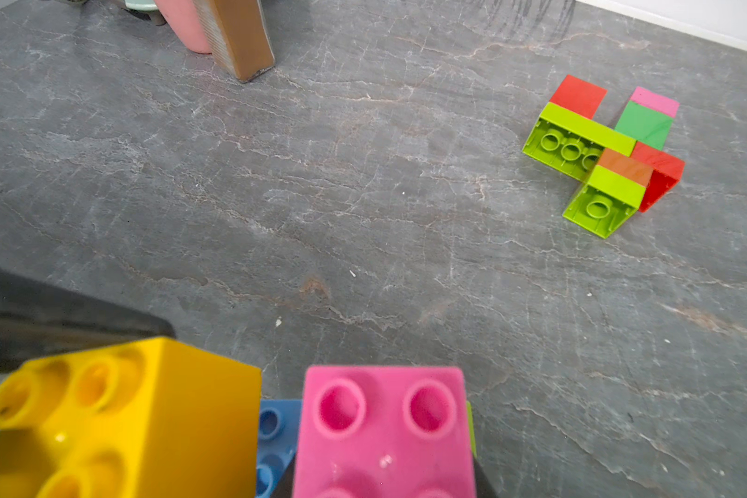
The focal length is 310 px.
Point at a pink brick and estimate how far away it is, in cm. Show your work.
Pixel: (382, 454)
Edge pixels: (297, 456), (473, 456)
Span in the image = 473 − 297 = 176 px
Real span ≈ 3.1 cm
Depth = focal length × real span ÷ span in the image = 310 × 3.1 ÷ 176 = 5.5 cm
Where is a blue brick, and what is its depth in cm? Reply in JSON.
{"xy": [274, 439], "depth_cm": 10.4}
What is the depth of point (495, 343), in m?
0.183
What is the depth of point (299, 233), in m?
0.215
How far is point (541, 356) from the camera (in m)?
0.180
